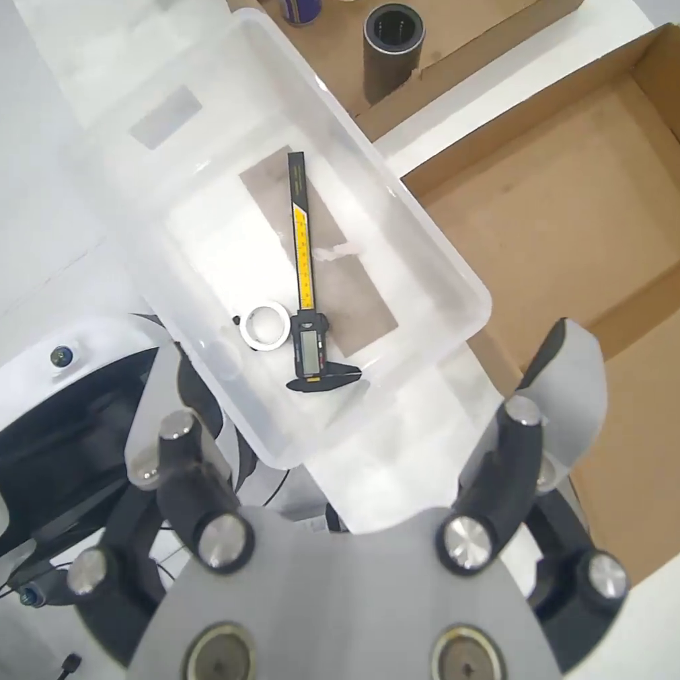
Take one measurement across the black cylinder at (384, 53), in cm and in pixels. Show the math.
True size ≈ 4.8 cm
Edge pixels: (362, 53), (420, 55)
Size in the image = √((420 − 362)² + (55 − 53)²) = 58 px
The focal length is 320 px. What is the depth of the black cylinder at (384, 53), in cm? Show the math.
Depth = focal length × true size / size in the image = 320 × 4.8 / 58 = 26.5 cm
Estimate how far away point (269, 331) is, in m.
0.320
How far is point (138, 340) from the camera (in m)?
0.719
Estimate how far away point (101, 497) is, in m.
0.715
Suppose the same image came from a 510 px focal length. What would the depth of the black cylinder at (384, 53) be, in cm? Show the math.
Depth = focal length × true size / size in the image = 510 × 4.8 / 58 = 42.2 cm
